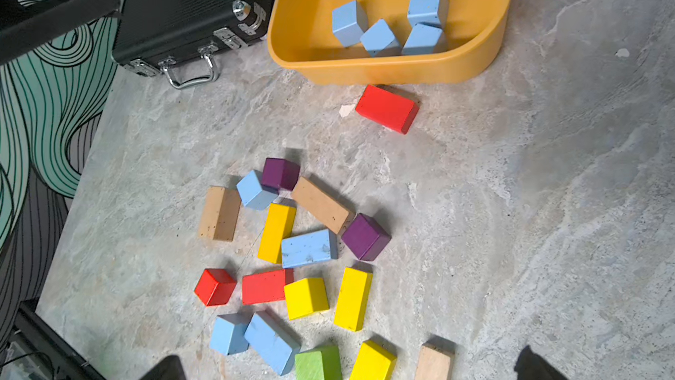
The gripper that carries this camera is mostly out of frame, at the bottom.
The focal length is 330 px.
<question>Camera view: the purple cube seen at (365, 237) left or right of the gripper?</question>
<answer>right</answer>
<question>how far do I still have to push forward to be even with the purple cube seen at (365, 237)
[mm] Number only.</question>
<answer>187</answer>
<question>Where does the yellow bar seen at (280, 220) sit laterally compared with the fingertips? [mm]</question>
<answer>71 to the left</answer>
<question>how much further forward from the gripper tips to the yellow bar seen at (280, 220)
[mm] Number only.</question>
<answer>249</answer>
